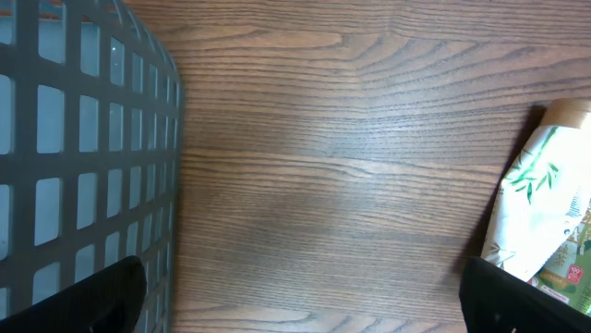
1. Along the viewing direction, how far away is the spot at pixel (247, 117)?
30.5 centimeters.
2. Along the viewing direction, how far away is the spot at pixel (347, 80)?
29.7 centimeters.
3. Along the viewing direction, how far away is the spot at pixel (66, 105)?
13.0 centimeters.
